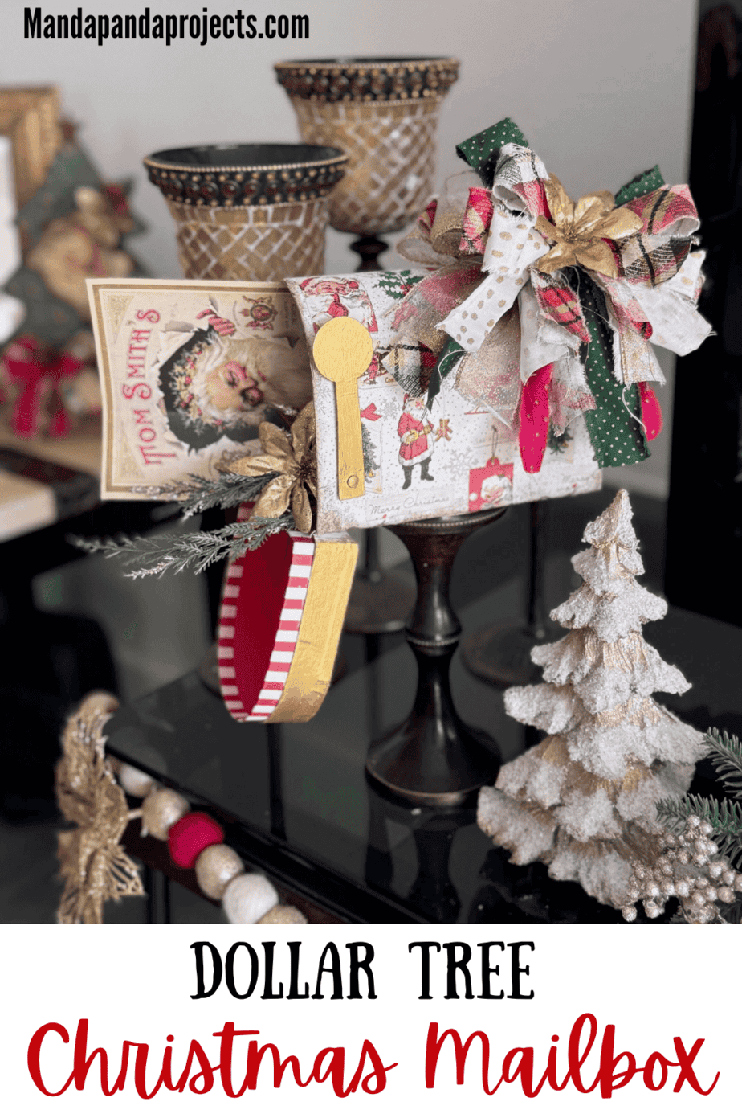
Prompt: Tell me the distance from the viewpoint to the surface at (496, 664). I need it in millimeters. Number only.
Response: 1151

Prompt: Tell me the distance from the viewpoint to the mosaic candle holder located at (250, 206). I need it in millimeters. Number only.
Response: 951

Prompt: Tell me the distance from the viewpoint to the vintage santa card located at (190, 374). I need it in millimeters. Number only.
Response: 938

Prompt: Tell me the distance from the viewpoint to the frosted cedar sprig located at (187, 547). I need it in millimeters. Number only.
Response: 902

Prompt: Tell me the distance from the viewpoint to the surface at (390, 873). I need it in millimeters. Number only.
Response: 956

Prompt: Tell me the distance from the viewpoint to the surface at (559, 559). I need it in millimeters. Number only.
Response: 1303

